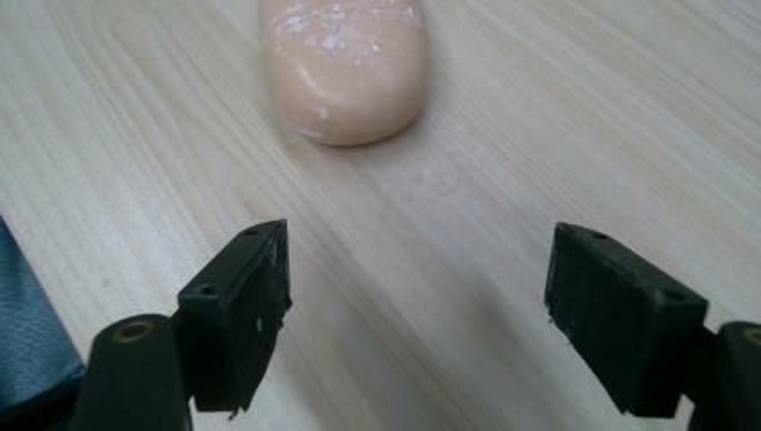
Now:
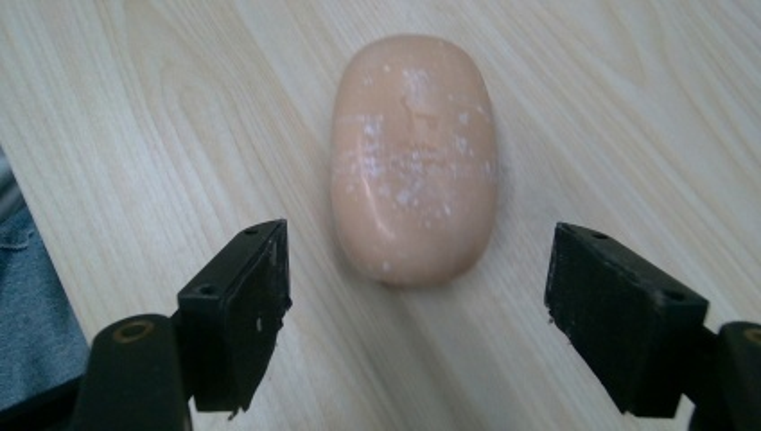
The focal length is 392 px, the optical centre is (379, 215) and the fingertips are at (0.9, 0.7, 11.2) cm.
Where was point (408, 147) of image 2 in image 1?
[329, 2]
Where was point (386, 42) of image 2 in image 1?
out of view
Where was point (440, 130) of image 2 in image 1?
out of view
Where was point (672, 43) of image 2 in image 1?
out of view
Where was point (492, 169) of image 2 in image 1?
[416, 16]
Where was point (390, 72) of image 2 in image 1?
out of view
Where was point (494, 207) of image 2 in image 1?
[426, 54]
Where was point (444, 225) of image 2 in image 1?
[373, 60]
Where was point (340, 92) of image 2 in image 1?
out of view
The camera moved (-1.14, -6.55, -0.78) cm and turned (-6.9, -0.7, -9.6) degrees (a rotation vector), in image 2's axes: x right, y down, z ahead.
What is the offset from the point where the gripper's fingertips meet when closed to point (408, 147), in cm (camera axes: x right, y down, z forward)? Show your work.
Match in image 1: (329, 2)
Lens distortion: small
Corrected for the turn = (329, 2) rotated by (6.9, 0.7, 9.6) degrees = (373, -69)
Shift in y = -69 - 147 = -216 px
Pixels from centre = -69 - 215 = -284 px
Depth = (focal length * move down - pixels from centre * move ahead) / shift = (392 * (-6.55) - (-284) * (-0.78)) / (-216) = (-2567.6 - 221.52) / (-216) = -2789.12 / (-216) = 12.9 cm
Right of the camera = (x - centre x) * depth / focal length = (408 - 379) * 12.9 / 392 = 1.0 cm
Down from the camera = (y - centre y) * depth / focal length = (147 - 215) * 12.9 / 392 = -2.2 cm
Offset = (right, down, depth) - fingertips = (1.0, -2.2, 12.9) - (0.9, 0.7, 11.2) = (0.1, -2.9, 1.7) cm
If I closed now, would that point be between the fingertips? no
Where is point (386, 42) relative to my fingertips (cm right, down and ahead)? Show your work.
Match in image 1: out of view, so can't triangulate
Depth: about 14.2 cm
Right of the camera = (x - centre x) * depth / focal length = (386 - 379) * 14.2 / 392 = 0.3 cm
Down from the camera = (y - centre y) * depth / focal length = (42 - 215) * 14.2 / 392 = -6.3 cm
Offset = (right, down, depth) - fingertips = (0.3, -6.3, 14.2) - (0.9, 0.7, 11.2) = (-0.6, -7.0, 3.0) cm
If I closed now, would that point be between the fingertips? no
